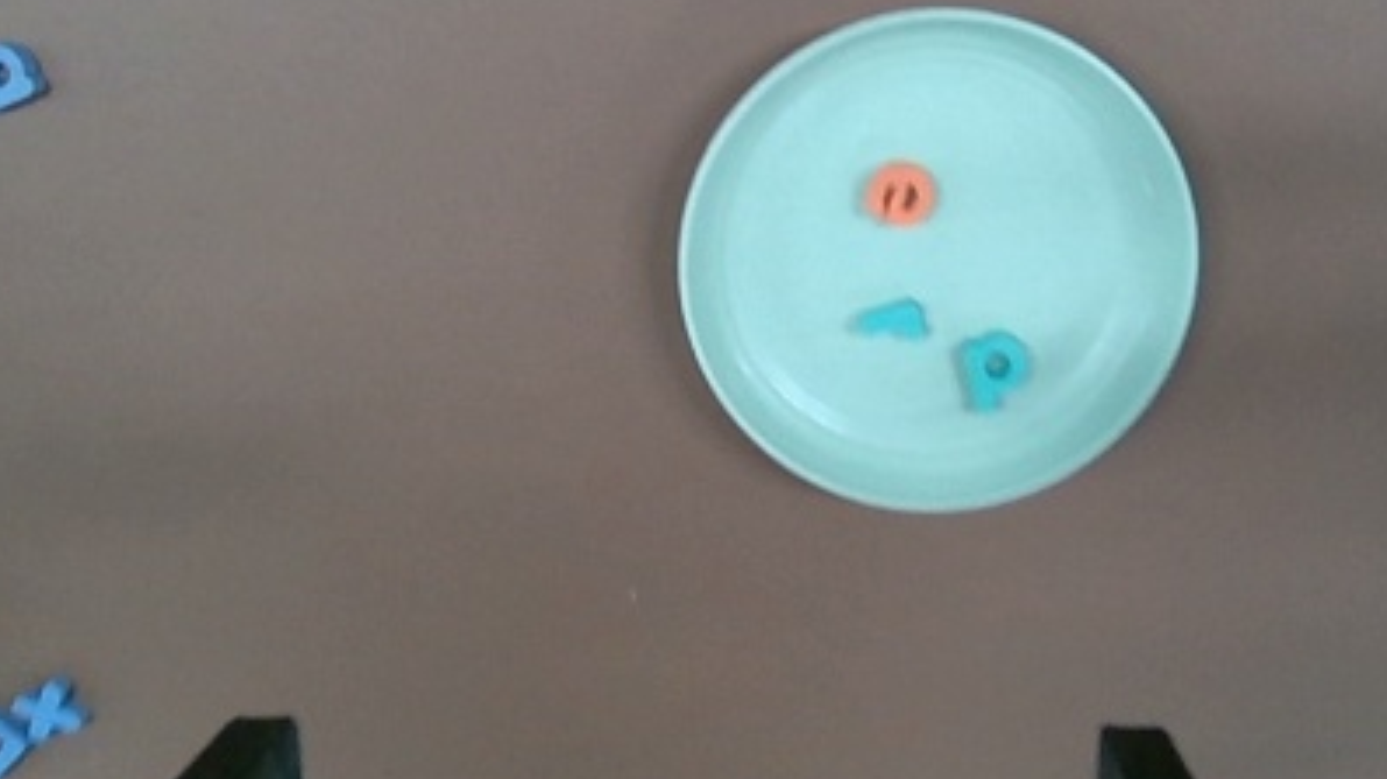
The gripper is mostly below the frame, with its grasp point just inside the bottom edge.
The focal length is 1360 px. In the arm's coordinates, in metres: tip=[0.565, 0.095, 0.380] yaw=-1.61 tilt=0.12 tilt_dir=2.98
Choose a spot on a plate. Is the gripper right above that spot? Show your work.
Plate: at (938, 249)
Where the gripper would land: (779, 188)
Error right in the picture ≈ 0.063 m
Error up in the picture ≈ -0.026 m
Picture right, in the arm's axes = (cos(yaw), sin(yaw)) = (cos(-1.61), sin(-1.61)) = (-0.039, -0.999)
Picture up, in the arm's axes = (-sin(yaw), cos(yaw)) = (0.999, -0.039)
Move = error right * picture right + error up * picture up = 0.063 * (-0.039, -0.999) + (-0.026) * (0.999, -0.039) = (-0.028, -0.062) m
New position = tip + move = (0.565, 0.095) + (-0.028, -0.062) = (0.537, 0.033) m
Length of the move = sqrt((-0.028)^2 + (-0.062)^2) = 0.068 m
Lined up (within 0.02 m)? 0.068 >= 0.02, so no
